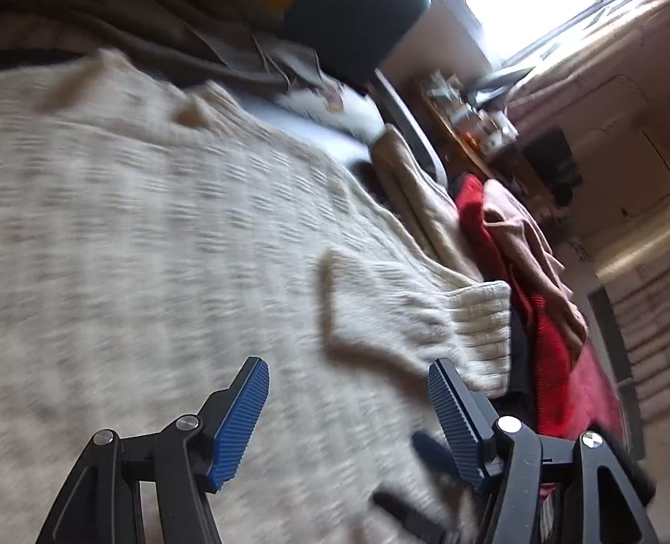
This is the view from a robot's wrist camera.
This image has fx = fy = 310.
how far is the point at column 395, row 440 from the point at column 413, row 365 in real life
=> 55 mm
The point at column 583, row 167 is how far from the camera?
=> 2018 mm
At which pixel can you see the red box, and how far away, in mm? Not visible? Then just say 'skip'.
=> skip
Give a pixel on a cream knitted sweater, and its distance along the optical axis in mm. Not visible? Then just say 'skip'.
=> column 145, row 241, 137 mm
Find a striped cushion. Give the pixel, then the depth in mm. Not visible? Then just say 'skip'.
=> skip
